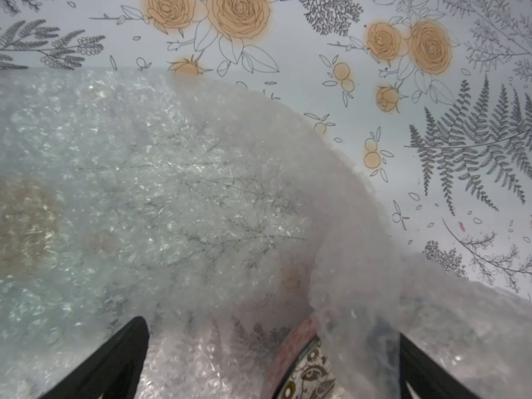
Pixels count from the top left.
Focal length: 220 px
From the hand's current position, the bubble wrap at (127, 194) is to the left.
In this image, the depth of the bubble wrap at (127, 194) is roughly 12.4cm.
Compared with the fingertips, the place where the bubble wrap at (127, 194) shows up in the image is higher.
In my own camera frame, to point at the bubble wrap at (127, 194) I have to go up.
